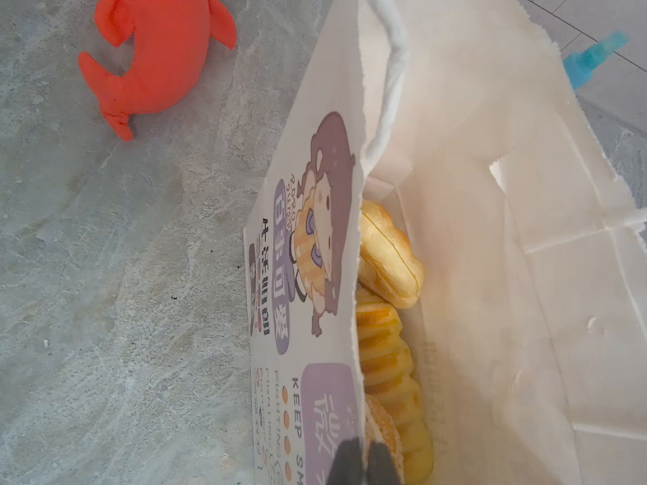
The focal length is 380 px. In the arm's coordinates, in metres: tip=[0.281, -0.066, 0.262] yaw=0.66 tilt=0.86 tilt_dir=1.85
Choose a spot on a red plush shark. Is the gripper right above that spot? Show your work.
Red plush shark: pixel (151, 1)
Going straight down, the gripper lands at: (232, 398)
Error right in the image ≈ -0.097 m
Error up in the image ≈ 0.284 m
Image right, in the arm's axes = (cos(yaw), sin(yaw)) = (cos(0.66), sin(0.66)) = (0.790, 0.613)
Image up, in the arm's axes = (-sin(yaw), cos(yaw)) = (-0.613, 0.790)
Move = error right * image right + error up * image up = -0.097 * (0.790, 0.613) + 0.284 * (-0.613, 0.790) = (-0.251, 0.165) m
Target = tip + move = (0.281, -0.066) + (-0.251, 0.165) = (0.030, 0.099) m
Length of the move = sqrt((-0.251)^2 + 0.165^2) = 0.300 m
Lined up (within 0.02 m)? 0.300 >= 0.02, so no
